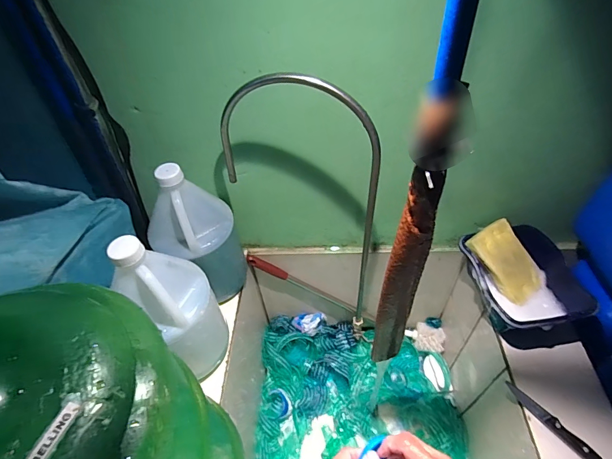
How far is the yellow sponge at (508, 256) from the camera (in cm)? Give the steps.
Edges: (483, 228), (532, 296)
Actual size ~ 15.6 cm
Apparent size = sqrt((532 - 483)**2 + (296 - 228)**2) = 84 px
Focal length ~ 360 px
Distance from the camera = focal length * actual size / apparent size = 360 * 15.6 / 84 = 66.9 cm
